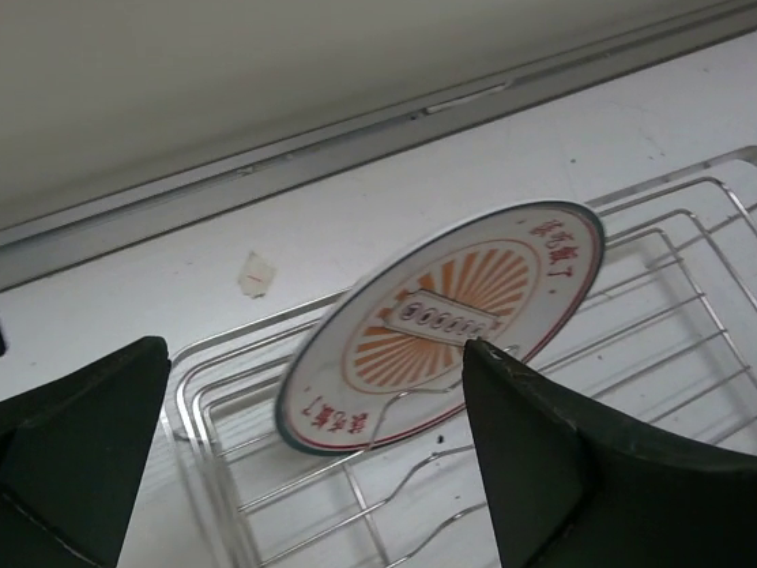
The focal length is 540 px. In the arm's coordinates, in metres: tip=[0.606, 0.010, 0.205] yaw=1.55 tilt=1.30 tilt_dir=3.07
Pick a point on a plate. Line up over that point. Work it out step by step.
Plate: pixel (451, 320)
Going straight down, the gripper lands at: (279, 412)
Error right in the picture ≈ 0.074 m
Error up in the picture ≈ 0.041 m
Picture right, in the arm's axes = (cos(yaw), sin(yaw)) = (cos(1.55), sin(1.55)) = (0.021, 1.000)
Picture up, in the arm's axes = (-sin(yaw), cos(yaw)) = (-1.000, 0.021)
Move = error right * picture right + error up * picture up = 0.074 * (0.021, 1.000) + 0.041 * (-1.000, 0.021) = (-0.039, 0.075) m
Target = tip + move = (0.606, 0.010) + (-0.039, 0.075) = (0.567, 0.085) m
Distance to move = sqrt((-0.039)^2 + 0.075^2) = 0.085 m
Lined up to begin with (within 0.02 m)? 0.085 >= 0.02, so no
